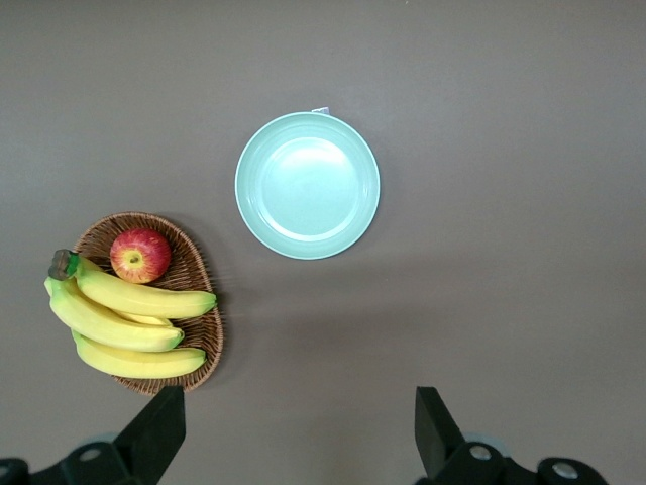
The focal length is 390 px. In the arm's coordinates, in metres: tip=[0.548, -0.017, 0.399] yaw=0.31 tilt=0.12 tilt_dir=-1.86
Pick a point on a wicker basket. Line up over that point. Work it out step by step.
Wicker basket: pixel (187, 273)
Where the gripper would land: (337, 239)
Error right in the image ~ -0.217 m
Error up in the image ~ -0.045 m
Image right, in the arm's axes = (cos(yaw), sin(yaw)) = (cos(0.31), sin(0.31)) = (0.952, 0.305)
Image up, in the arm's axes = (-sin(yaw), cos(yaw)) = (-0.305, 0.952)
Move = error right * image right + error up * image up = -0.217 * (0.952, 0.305) + (-0.045) * (-0.305, 0.952) = (-0.193, -0.109) m
Target = tip + move = (0.548, -0.017) + (-0.193, -0.109) = (0.355, -0.126) m
Length of the move = sqrt((-0.193)**2 + (-0.109)**2) = 0.222 m
Lined up already (within 0.02 m)? 0.222 >= 0.02, so no
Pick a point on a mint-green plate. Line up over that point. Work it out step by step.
Mint-green plate: pixel (306, 174)
Where the gripper would land: (337, 239)
Error right in the image ~ -0.042 m
Error up in the image ~ 0.091 m
Image right, in the arm's axes = (cos(yaw), sin(yaw)) = (cos(0.31), sin(0.31)) = (0.952, 0.305)
Image up, in the arm's axes = (-sin(yaw), cos(yaw)) = (-0.305, 0.952)
Move = error right * image right + error up * image up = -0.042 * (0.952, 0.305) + 0.091 * (-0.305, 0.952) = (-0.068, 0.074) m
Target = tip + move = (0.548, -0.017) + (-0.068, 0.074) = (0.480, 0.057) m
Length of the move = sqrt((-0.068)**2 + 0.074**2) = 0.100 m
Lined up already (within 0.02 m)? 0.100 >= 0.02, so no
